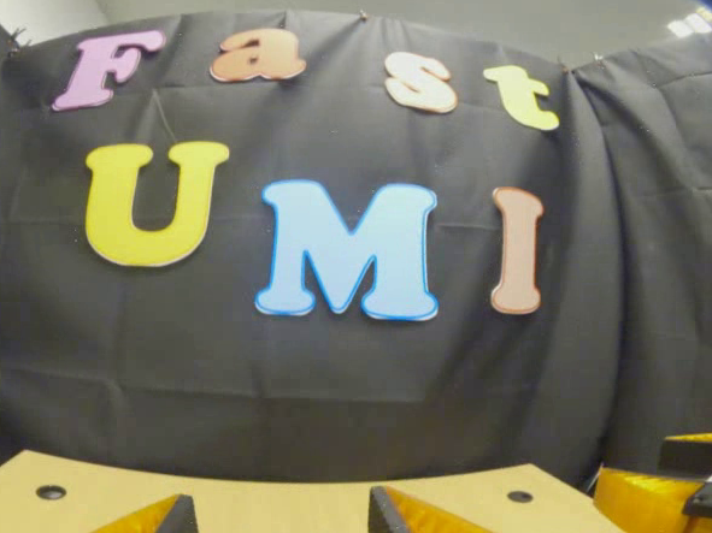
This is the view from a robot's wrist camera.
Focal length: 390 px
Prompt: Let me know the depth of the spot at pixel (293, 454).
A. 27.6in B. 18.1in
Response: A

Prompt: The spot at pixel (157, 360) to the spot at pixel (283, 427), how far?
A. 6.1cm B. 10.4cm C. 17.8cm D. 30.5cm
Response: D

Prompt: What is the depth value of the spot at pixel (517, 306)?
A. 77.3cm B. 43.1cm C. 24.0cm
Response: A

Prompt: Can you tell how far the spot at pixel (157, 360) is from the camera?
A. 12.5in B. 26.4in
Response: B

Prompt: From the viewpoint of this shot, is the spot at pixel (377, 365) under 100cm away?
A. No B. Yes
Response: B

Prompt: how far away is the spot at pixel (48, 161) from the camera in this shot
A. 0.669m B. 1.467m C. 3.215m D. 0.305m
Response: A

